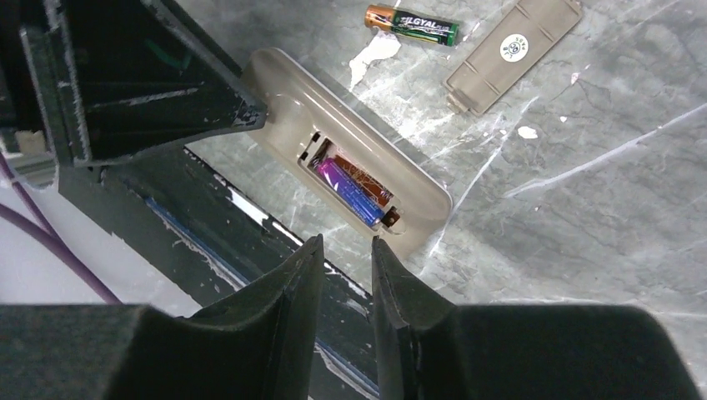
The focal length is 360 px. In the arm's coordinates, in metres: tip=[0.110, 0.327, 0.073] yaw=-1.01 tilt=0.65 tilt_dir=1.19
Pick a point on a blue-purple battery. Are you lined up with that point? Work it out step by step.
Blue-purple battery: at (339, 181)
Going straight down, the gripper lands at: (377, 213)
Gap right in the picture ≈ -0.022 m
Gap up in the picture ≈ 0.012 m
Picture right, in the arm's axes = (cos(yaw), sin(yaw)) = (cos(-1.01), sin(-1.01)) = (0.532, -0.847)
Picture up, in the arm's axes = (-sin(yaw), cos(yaw)) = (0.847, 0.532)
Move = gap right * picture right + gap up * picture up = -0.022 * (0.532, -0.847) + 0.012 * (0.847, 0.532) = (-0.002, 0.025) m
New position = tip + move = (0.110, 0.327) + (-0.002, 0.025) = (0.108, 0.352) m
Length of the move = sqrt((-0.002)^2 + 0.025^2) = 0.025 m
Lined up (within 0.02 m)? 0.025 >= 0.02, so no
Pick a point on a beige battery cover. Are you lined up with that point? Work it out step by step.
Beige battery cover: at (541, 20)
Going straight down, the gripper lands at: (377, 213)
Gap right in the picture ≈ 0.061 m
Gap up in the picture ≈ 0.087 m
Picture right, in the arm's axes = (cos(yaw), sin(yaw)) = (cos(-1.01), sin(-1.01)) = (0.532, -0.847)
Picture up, in the arm's axes = (-sin(yaw), cos(yaw)) = (0.847, 0.532)
Move = gap right * picture right + gap up * picture up = 0.061 * (0.532, -0.847) + 0.087 * (0.847, 0.532) = (0.106, -0.005) m
New position = tip + move = (0.110, 0.327) + (0.106, -0.005) = (0.216, 0.322) m
Length of the move = sqrt(0.106^2 + (-0.005)^2) = 0.106 m
Lined up (within 0.02 m)? 0.106 >= 0.02, so no
